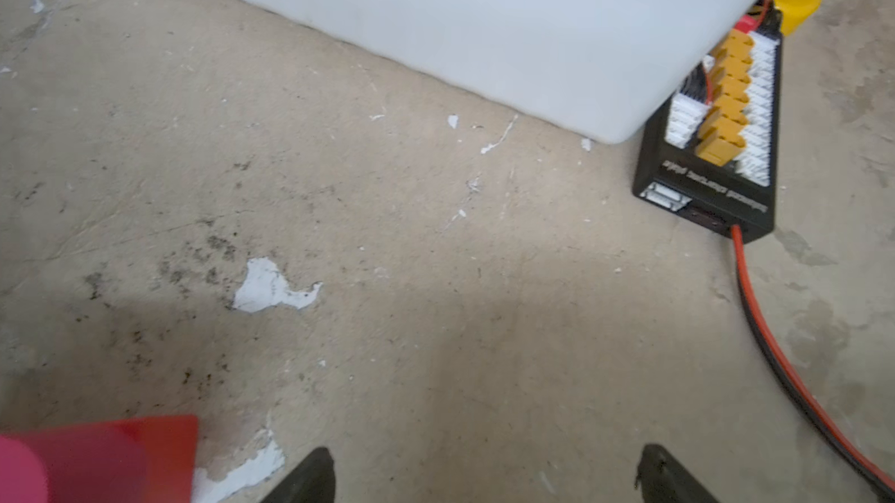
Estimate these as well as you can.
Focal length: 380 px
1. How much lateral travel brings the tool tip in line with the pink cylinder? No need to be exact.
Left 9 cm.
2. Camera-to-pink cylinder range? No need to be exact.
8 cm.
